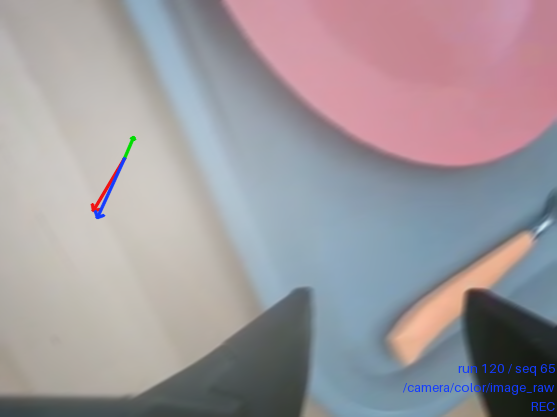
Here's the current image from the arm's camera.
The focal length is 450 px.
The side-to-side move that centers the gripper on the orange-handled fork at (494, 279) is 7.3 cm right.
